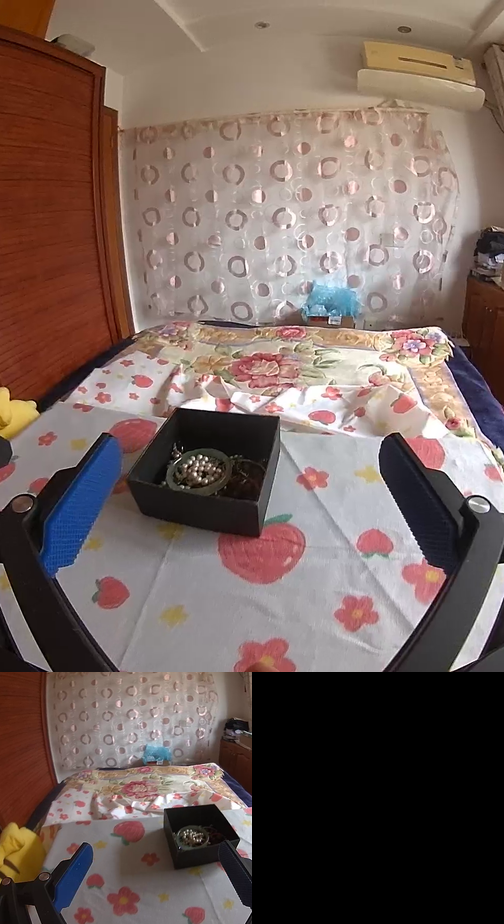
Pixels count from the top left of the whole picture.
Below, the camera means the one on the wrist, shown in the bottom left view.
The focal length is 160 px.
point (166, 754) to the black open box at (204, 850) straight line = 193.8 centimeters
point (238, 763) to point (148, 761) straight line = 120.0 centimeters
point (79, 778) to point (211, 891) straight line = 130.3 centimeters
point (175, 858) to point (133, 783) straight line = 103.8 centimeters
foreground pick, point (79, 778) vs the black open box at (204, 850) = The black open box at (204, 850)
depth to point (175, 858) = 25.9 centimeters
